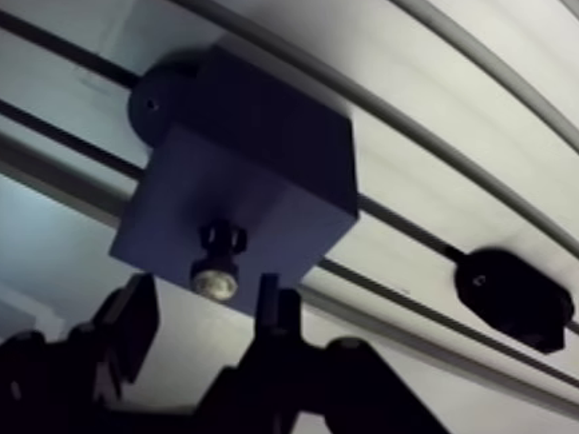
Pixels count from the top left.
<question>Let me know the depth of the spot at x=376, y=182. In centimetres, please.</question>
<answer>It's 26.1 cm away.</answer>
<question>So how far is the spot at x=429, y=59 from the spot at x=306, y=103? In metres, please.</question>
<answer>0.058 m</answer>
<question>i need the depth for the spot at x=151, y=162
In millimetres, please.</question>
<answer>I'd estimate 175 mm.</answer>
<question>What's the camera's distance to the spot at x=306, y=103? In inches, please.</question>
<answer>The spot at x=306, y=103 sits about 8.8 in away.</answer>
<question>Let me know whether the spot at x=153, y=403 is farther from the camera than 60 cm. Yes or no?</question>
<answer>no</answer>
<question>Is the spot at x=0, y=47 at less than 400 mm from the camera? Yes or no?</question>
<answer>yes</answer>
